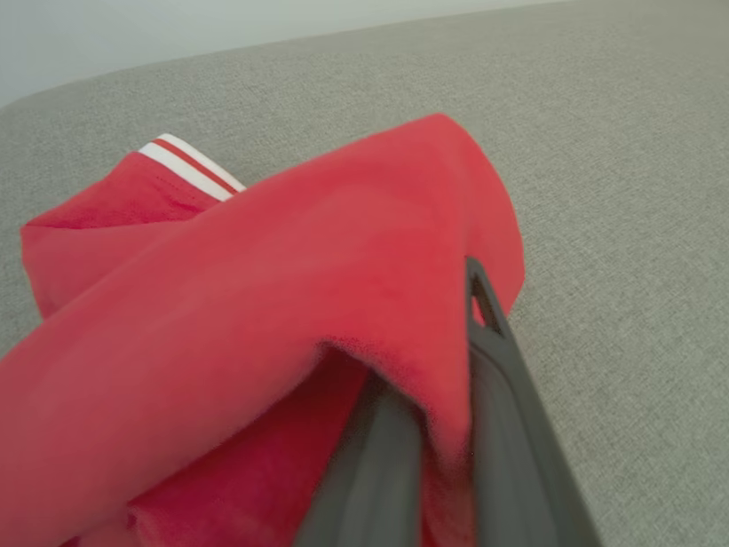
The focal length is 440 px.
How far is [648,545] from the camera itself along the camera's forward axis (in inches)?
5.55

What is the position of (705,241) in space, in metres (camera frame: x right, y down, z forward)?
(0.199, -0.019, 0.230)

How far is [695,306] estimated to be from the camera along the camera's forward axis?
20.6 cm

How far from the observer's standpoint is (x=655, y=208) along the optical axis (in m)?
0.24

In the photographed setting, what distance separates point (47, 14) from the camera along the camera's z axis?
0.39m

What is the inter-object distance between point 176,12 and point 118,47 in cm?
6.4

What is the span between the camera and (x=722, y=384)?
0.599 ft

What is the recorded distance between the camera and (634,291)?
20.7cm

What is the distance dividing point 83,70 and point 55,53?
26mm

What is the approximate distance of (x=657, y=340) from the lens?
0.19m

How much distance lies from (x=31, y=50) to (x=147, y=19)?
0.337ft

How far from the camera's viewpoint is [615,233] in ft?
0.74

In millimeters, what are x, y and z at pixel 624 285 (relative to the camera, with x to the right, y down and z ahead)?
(132, 6, 208)

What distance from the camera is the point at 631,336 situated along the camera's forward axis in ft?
0.63

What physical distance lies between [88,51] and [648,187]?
495 millimetres

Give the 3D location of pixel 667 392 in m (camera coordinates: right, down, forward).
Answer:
(0.134, 0.054, 0.180)
